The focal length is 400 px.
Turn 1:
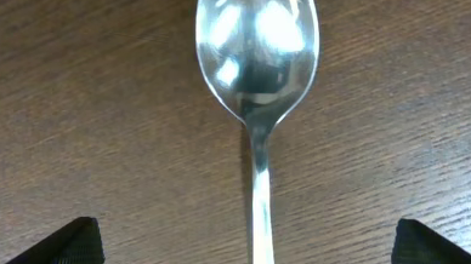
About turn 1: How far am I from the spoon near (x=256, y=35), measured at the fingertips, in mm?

62

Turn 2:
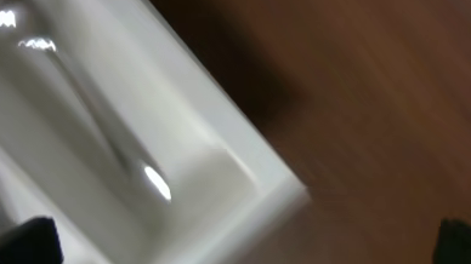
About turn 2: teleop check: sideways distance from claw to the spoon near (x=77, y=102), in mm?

113 to the left

